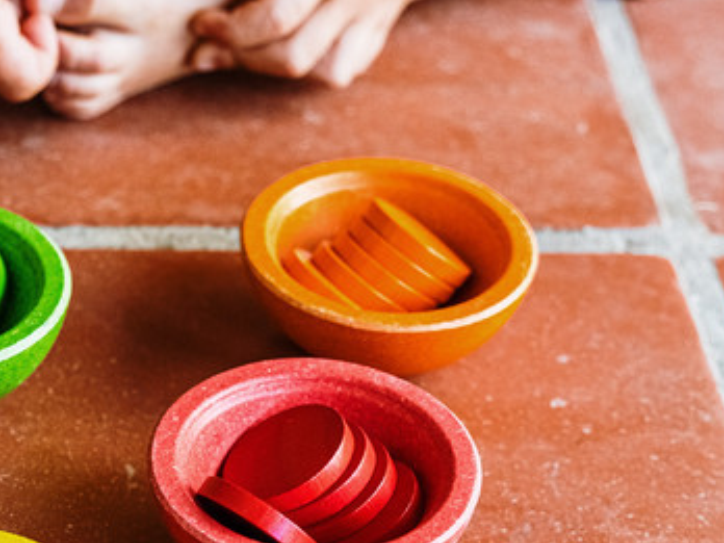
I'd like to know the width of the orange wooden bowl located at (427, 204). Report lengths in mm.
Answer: Around 83 millimeters, I'd say.
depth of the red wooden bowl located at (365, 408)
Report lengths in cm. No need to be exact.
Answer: Looks like 69 centimeters.
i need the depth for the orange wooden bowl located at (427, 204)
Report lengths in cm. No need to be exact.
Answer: I'd estimate 76 centimeters.
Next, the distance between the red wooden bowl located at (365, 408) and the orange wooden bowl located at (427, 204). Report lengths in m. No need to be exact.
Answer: Around 0.10 meters.
